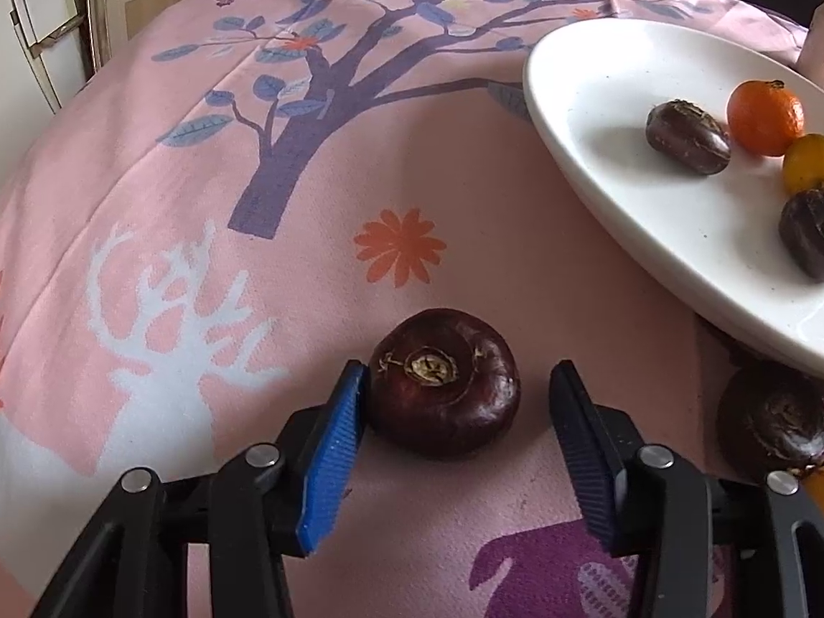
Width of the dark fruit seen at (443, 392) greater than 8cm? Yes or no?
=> No.
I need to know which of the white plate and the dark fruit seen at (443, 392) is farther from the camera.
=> The white plate.
